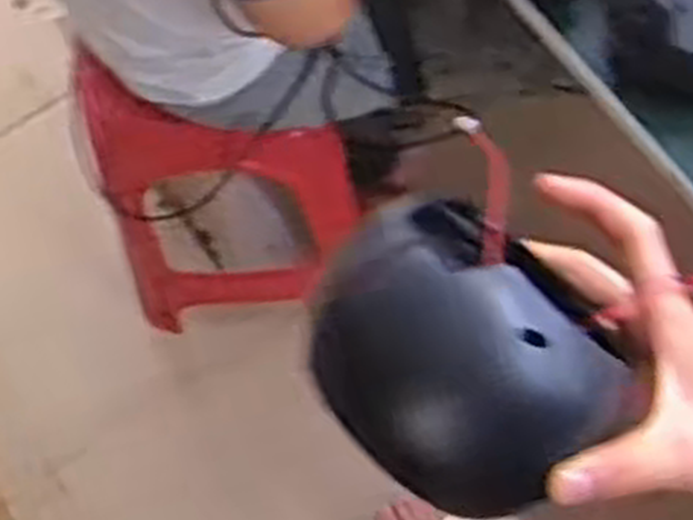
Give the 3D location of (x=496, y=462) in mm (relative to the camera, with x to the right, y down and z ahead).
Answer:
(55, 74, 434)

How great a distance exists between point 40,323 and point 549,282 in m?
1.275

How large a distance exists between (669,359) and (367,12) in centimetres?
76.4

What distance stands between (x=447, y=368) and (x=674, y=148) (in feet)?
1.713

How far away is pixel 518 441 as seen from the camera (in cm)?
43.0

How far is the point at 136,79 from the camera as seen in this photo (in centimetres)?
120.8

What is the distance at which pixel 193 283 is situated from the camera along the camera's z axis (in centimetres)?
161.4

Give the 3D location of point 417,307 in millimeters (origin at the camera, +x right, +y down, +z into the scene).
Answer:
(26, 17, 437)

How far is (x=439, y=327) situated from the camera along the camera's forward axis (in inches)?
17.14

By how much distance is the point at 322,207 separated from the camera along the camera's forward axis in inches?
54.25

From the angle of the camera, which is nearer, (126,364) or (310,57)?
(310,57)

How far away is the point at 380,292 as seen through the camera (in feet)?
1.448

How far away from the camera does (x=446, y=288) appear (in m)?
0.432

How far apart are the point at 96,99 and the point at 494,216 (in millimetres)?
891

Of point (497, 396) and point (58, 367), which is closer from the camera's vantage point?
point (497, 396)

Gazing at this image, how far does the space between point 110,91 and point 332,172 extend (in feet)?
0.804

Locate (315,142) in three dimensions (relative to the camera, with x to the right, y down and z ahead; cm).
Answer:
(-3.1, -12.4, 131.7)

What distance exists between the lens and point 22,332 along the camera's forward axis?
1690mm

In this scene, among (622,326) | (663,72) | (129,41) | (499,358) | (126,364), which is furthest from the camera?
(126,364)

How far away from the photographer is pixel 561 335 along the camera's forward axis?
433 mm

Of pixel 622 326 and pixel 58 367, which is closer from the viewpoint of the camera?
pixel 622 326

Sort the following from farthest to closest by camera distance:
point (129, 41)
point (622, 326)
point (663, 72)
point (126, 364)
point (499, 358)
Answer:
point (126, 364) > point (129, 41) > point (663, 72) > point (622, 326) > point (499, 358)

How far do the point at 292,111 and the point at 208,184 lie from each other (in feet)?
1.523
